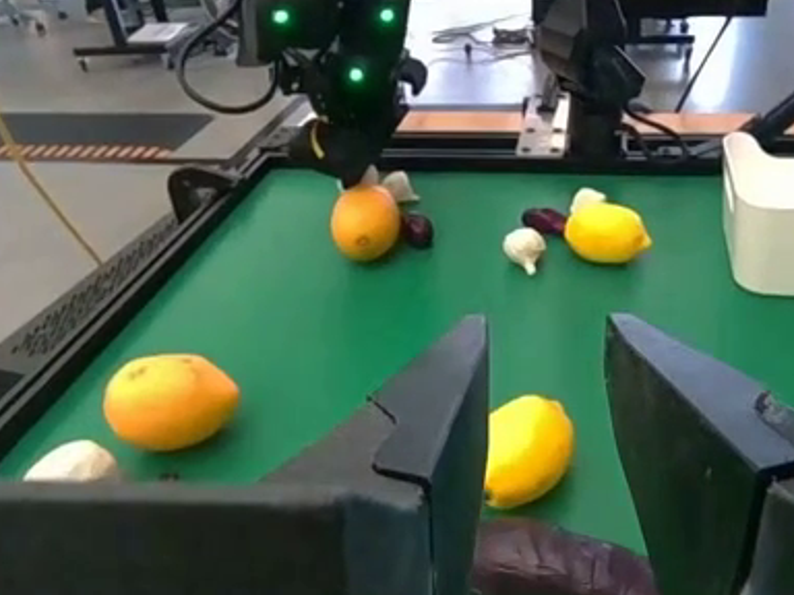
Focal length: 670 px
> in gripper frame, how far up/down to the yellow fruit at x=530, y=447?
down: 0.167 meters
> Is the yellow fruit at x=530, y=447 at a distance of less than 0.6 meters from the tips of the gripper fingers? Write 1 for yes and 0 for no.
1
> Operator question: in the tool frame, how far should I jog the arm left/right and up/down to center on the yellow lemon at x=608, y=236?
right: 0.085 meters / down: 0.125 meters
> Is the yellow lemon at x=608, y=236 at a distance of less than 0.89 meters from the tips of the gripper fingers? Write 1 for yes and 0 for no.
1
